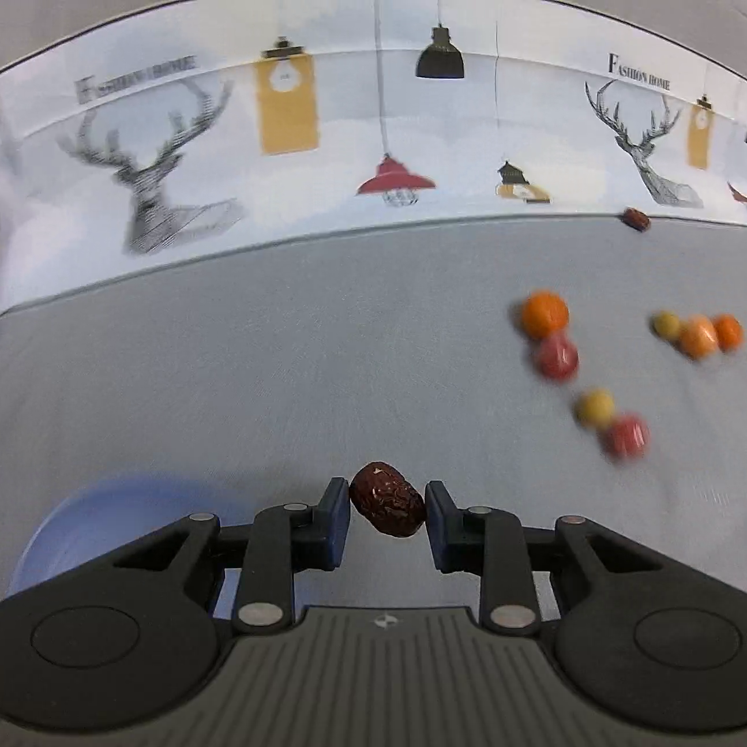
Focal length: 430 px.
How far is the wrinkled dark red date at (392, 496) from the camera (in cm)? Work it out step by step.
True size ≈ 1.9 cm
Endpoints: (368, 520), (407, 482)
Size in pixels = √((407 − 368)² + (520 − 482)²) = 54 px
Distance = focal length × true size / size in pixels = 430 × 1.9 / 54 = 15.1 cm
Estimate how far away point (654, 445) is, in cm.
27.0
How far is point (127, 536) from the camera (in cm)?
20.8
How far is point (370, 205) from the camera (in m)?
0.382
